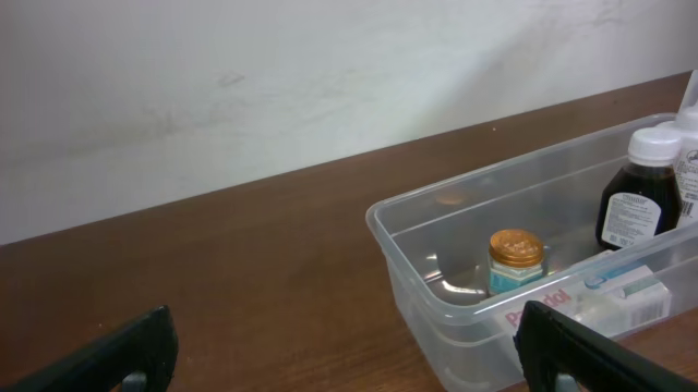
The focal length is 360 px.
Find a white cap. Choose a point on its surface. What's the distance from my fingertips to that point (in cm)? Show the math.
Where the fingertips would meet: at (346, 321), depth ≈ 9.5 cm
White cap: at (656, 142), depth ≈ 26.6 cm
Ahead = object depth - fingertip depth = 26.6 - 9.5 = 17.1 cm
Right of the fingertips ≈ 23.3 cm
Down from the fingertips ≈ -7.5 cm
Distance = √(ahead² + right² + down²) = √(17.1² + 23.3² + (-7.5)²) = 29.9 cm
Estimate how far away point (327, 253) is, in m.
0.407
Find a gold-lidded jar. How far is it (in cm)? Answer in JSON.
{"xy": [517, 252], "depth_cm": 27.9}
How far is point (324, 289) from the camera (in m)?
0.356
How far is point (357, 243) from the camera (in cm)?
41.3
